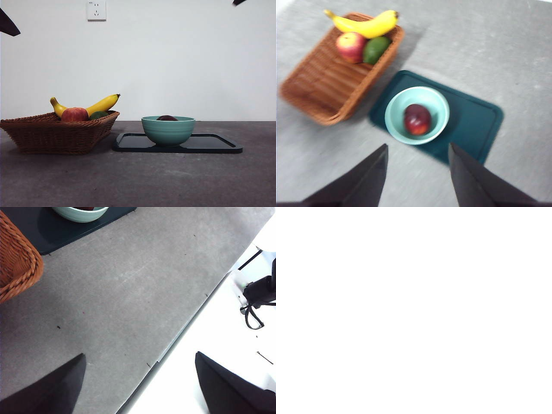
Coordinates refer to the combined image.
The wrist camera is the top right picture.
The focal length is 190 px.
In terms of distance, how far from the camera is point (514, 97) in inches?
16.59

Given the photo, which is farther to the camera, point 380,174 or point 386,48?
point 386,48

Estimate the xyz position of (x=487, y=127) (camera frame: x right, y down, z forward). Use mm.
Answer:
(144, 49, 399)

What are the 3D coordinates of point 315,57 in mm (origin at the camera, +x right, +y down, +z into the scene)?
(-252, -113, 480)

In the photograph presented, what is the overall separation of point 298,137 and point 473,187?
48.0cm

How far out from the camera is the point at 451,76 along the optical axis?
47.0cm

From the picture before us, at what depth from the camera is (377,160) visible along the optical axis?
0.10 m

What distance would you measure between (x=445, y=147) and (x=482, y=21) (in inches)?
14.21

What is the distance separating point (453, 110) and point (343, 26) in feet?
1.11

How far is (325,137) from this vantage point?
0.44 m

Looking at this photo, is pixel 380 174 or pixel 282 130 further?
pixel 282 130

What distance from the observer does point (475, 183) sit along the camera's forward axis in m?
0.08

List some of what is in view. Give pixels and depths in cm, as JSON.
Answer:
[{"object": "dark tray", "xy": [472, 118], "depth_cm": 41.2}, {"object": "teal bowl", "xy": [396, 113], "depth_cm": 40.6}]

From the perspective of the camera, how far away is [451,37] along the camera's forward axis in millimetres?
524

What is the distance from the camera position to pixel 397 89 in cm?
47.2

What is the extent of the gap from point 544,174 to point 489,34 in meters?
0.35

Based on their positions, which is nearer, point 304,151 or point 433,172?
point 433,172

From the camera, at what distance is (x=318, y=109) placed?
16.95 inches
